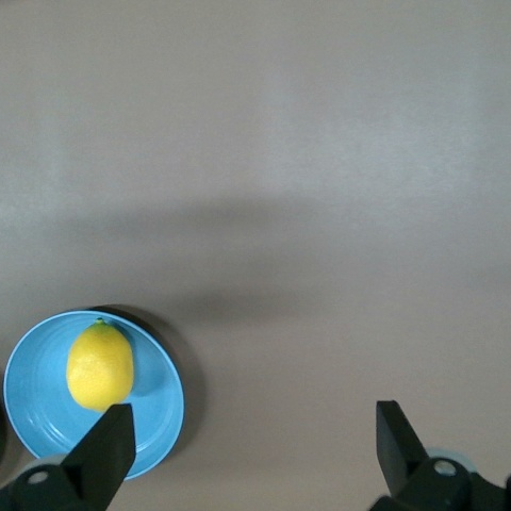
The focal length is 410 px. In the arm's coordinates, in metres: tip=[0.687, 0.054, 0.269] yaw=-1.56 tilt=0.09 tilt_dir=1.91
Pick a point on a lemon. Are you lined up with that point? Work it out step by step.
Lemon: pixel (100, 369)
Going straight down, the gripper lands at: (292, 276)
Offset right in the image ≈ -0.183 m
Offset up in the image ≈ -0.082 m
Image right, in the arm's axes = (cos(yaw), sin(yaw)) = (cos(-1.56), sin(-1.56)) = (0.011, -1.000)
Image up, in the arm's axes = (-sin(yaw), cos(yaw)) = (1.000, 0.011)
Move = offset right × image right + offset up × image up = -0.183 × (0.011, -1.000) + (-0.082) × (1.000, 0.011) = (-0.084, 0.182) m
New position = tip + move = (0.687, 0.054) + (-0.084, 0.182) = (0.603, 0.236) m
Distance to move = √((-0.084)² + 0.182²) = 0.200 m
Lined up (within 0.02 m)? 0.200 ≥ 0.02, so no
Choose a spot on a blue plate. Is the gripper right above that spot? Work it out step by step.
Blue plate: pixel (50, 423)
Going straight down, the gripper lands at: (292, 276)
Offset right in the image ≈ -0.277 m
Offset up in the image ≈ -0.170 m
Image right, in the arm's axes = (cos(yaw), sin(yaw)) = (cos(-1.56), sin(-1.56)) = (0.011, -1.000)
Image up, in the arm's axes = (-sin(yaw), cos(yaw)) = (1.000, 0.011)
Move = offset right × image right + offset up × image up = -0.277 × (0.011, -1.000) + (-0.170) × (1.000, 0.011) = (-0.173, 0.275) m
New position = tip + move = (0.687, 0.054) + (-0.173, 0.275) = (0.514, 0.329) m
Distance to move = √((-0.173)² + 0.275²) = 0.325 m
Lined up (within 0.02 m)? 0.325 ≥ 0.02, so no
